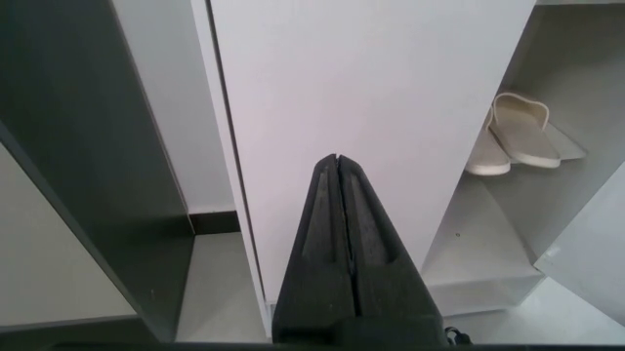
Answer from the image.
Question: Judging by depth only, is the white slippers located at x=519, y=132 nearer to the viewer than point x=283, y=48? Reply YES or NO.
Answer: NO.

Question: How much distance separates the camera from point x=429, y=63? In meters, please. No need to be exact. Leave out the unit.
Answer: 0.25

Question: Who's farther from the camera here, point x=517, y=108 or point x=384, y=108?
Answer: point x=517, y=108

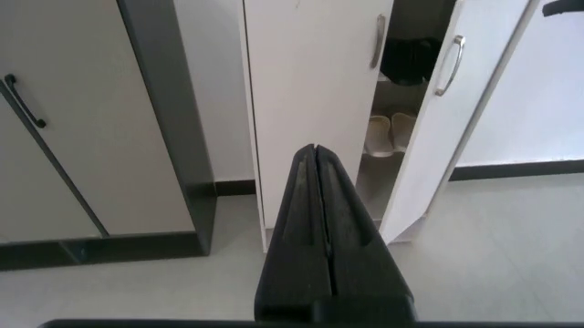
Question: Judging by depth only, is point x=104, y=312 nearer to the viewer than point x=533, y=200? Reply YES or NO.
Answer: YES.

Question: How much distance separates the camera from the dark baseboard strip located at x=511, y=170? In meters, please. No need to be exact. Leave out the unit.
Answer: 1.10

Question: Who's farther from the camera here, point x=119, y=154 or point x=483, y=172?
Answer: point x=483, y=172

